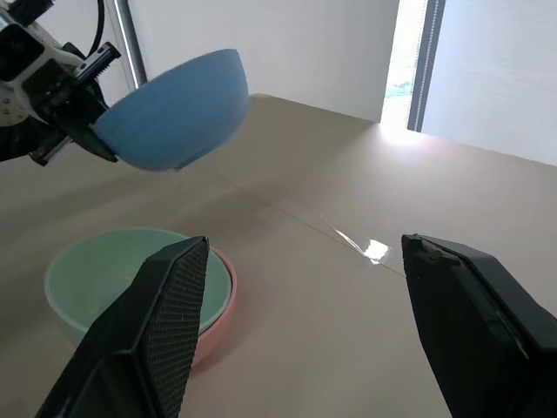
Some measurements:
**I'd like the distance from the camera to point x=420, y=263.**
It's roughly 88mm from the lens.

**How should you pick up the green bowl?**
Grip it gently by the rim and lift it straight up so the bowl beneath it stays put.

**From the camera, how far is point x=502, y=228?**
Point x=502, y=228 sits about 418mm away.

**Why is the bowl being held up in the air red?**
It's actually blue, not red.

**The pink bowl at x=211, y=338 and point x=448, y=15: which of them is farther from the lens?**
Point x=448, y=15 lies farther out.

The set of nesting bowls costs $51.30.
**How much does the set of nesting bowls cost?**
It costs $51.30.

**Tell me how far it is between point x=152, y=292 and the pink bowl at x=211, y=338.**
Just about 195mm.

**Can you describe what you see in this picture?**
Another gripper holds a tilted blue bowl above a table, near a green bowl nested in a pink one, with my own black gripper fingers in the foreground.

